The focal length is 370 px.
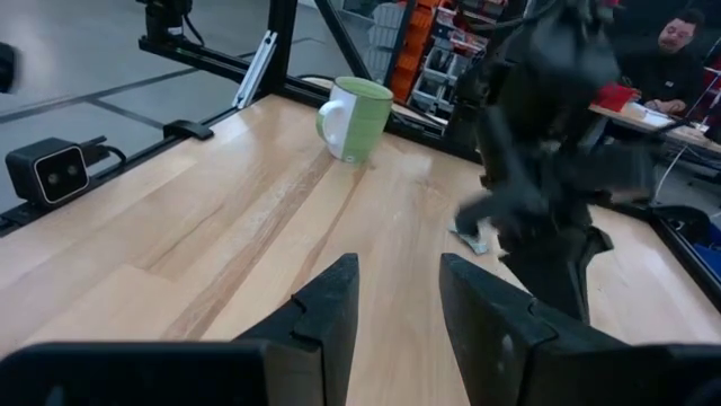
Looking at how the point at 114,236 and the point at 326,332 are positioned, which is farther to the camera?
the point at 114,236

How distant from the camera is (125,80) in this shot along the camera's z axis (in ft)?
8.149

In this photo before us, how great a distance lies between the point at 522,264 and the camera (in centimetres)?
29.0

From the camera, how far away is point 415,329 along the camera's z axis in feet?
1.035

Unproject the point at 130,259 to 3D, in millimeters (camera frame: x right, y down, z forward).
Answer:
(-192, 45, 299)

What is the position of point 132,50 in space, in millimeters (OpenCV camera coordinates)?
(-1870, -1263, 2936)

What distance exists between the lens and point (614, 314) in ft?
1.319

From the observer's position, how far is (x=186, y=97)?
8.261ft

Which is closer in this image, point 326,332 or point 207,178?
point 326,332

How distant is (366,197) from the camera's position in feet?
1.544

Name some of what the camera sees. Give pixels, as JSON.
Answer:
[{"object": "person", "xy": [676, 33]}]

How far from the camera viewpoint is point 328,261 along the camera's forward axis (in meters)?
0.357

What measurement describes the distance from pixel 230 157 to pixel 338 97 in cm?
15.9

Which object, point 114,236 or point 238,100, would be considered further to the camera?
point 238,100

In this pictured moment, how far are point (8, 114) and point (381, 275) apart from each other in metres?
2.389

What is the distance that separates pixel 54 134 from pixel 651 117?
313.8 cm

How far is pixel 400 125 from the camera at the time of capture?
66.4cm

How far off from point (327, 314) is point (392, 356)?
24.3 centimetres
